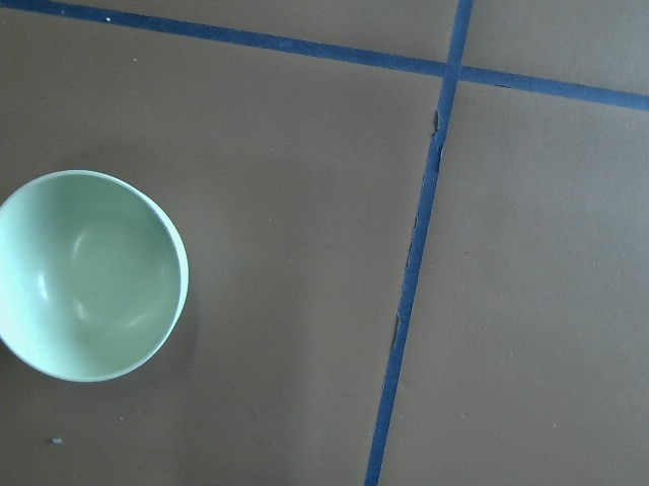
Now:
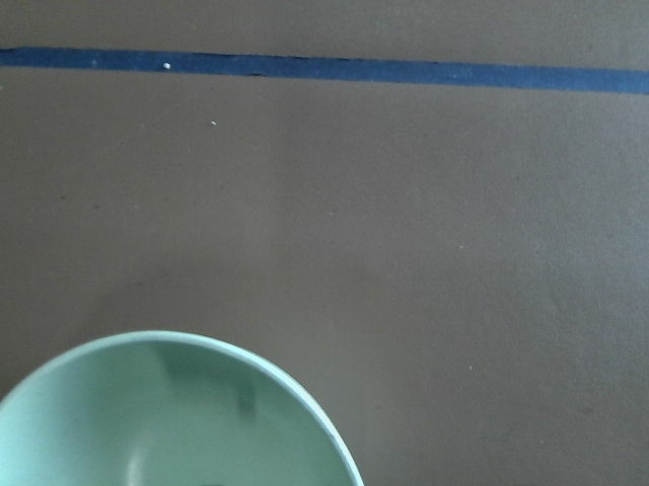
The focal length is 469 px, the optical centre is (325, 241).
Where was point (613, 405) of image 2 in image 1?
[344, 246]
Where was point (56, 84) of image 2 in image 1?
[38, 23]
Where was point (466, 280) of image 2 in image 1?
[273, 170]
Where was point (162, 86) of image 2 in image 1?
[104, 32]
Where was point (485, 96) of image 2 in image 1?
[297, 60]
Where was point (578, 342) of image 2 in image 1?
[330, 210]
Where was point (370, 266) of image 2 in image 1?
[220, 156]
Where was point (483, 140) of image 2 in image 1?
[292, 87]
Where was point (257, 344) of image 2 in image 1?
[152, 195]
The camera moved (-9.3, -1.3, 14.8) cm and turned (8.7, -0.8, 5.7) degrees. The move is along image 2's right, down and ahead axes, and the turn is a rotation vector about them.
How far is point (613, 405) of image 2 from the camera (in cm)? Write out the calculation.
Same point in image 1: (344, 246)
Lens distortion: small
Corrected for the turn = (344, 246) rotated by (-8.7, 0.8, -5.7) degrees = (355, 316)
Shift in x = 355 - 613 = -258 px
Pixels from centre = 355 - 325 = 30 px
Depth = (focal length · move right - pixels from centre · move ahead) / shift = (469 · (-9.3) - 30 · 14.8) / (-258) = (-4361.7 - 444) / (-258) = -4805.7 / (-258) = 18.6 cm
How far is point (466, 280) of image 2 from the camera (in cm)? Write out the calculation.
Same point in image 1: (273, 170)
Lens distortion: small
Corrected for the turn = (273, 170) rotated by (-8.7, 0.8, -5.7) degrees = (277, 247)
Shift in x = 277 - 466 = -189 px
Pixels from centre = 277 - 325 = -48 px
Depth = (focal length · move right - pixels from centre · move ahead) / shift = (469 · (-9.3) - (-48) · 14.8) / (-189) = (-4361.7 - (-710.4)) / (-189) = -3651.3 / (-189) = 19.3 cm
